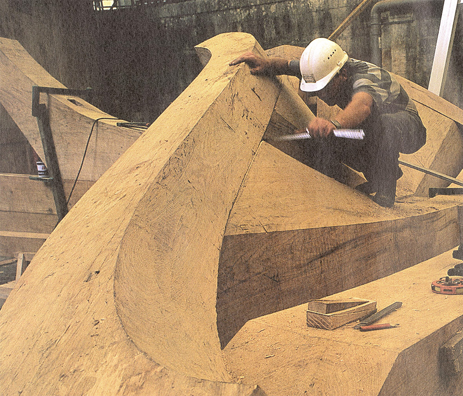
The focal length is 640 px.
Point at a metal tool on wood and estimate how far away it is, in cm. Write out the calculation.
Position in the image: (335, 132)
Endpoints: (273, 138), (364, 133)
Size in pixels = sqrt((364 - 273)**2 + (138 - 133)**2) = 91 px
True size ~ 40.4 cm
Distance from the camera = focal length * true size / size in pixels = 640 * 40.4 / 91 = 284.1 cm
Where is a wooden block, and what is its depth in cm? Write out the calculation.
Position in the image: (340, 316)
Endpoints: (307, 324), (375, 308)
Size in pixels = sqrt((375 - 307)**2 + (324 - 308)**2) = 70 px
True size ~ 26.0 cm
Distance from the camera = focal length * true size / size in pixels = 640 * 26.0 / 70 = 237.7 cm
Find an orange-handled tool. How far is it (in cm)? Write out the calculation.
Position in the image: (377, 326)
Endpoints: (359, 328), (398, 324)
Size in pixels = sqrt((398 - 359)**2 + (328 - 324)**2) = 39 px
True size ~ 14.1 cm
Distance from the camera = focal length * true size / size in pixels = 640 * 14.1 / 39 = 231.4 cm
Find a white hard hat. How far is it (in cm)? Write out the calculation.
Position in the image: (320, 64)
Endpoints: (303, 90), (334, 42)
Size in pixels = sqrt((334 - 303)**2 + (90 - 42)**2) = 57 px
True size ~ 26.7 cm
Distance from the camera = focal length * true size / size in pixels = 640 * 26.7 / 57 = 299.8 cm
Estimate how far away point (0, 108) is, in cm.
390.7
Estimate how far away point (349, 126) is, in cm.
277.3
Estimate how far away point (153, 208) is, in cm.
208.1
